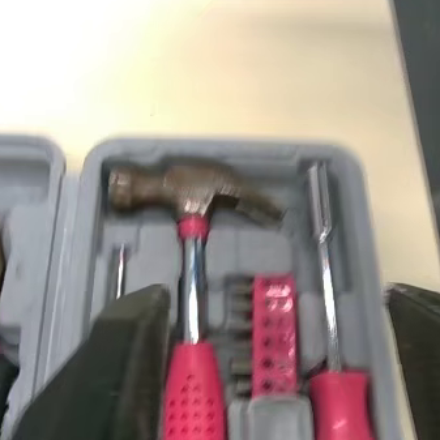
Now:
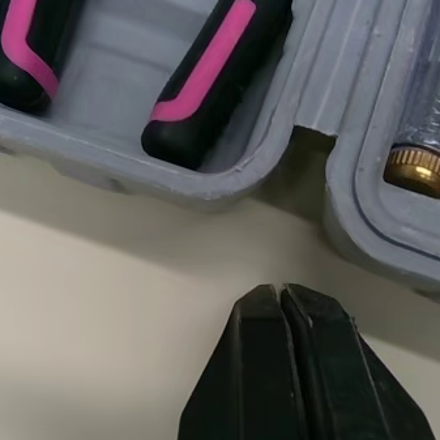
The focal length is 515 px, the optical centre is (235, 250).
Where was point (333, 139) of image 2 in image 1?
out of view
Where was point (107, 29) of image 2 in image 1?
out of view
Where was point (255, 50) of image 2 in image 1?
out of view
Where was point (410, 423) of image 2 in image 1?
on the gripper
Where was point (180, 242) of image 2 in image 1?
out of view
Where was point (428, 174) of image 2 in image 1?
out of view
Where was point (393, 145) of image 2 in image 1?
out of view
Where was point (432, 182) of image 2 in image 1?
out of view
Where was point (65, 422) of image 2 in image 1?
out of view
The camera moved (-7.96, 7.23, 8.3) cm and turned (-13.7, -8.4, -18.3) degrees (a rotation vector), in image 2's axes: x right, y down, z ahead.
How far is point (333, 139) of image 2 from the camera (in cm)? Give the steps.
In image 1: out of view, so can't triangulate
Depth ≈ 9.2 cm
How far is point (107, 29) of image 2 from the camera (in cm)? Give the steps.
In image 1: out of view, so can't triangulate
Depth ≈ 11.1 cm
